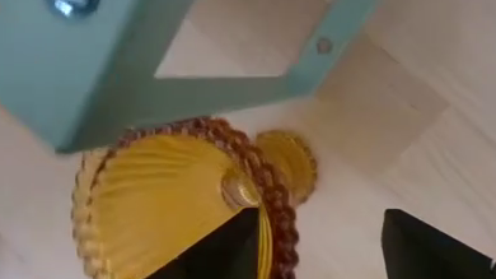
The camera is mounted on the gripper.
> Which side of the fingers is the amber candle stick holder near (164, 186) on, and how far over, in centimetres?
left 4.6
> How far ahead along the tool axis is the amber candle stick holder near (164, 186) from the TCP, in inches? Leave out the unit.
0.7
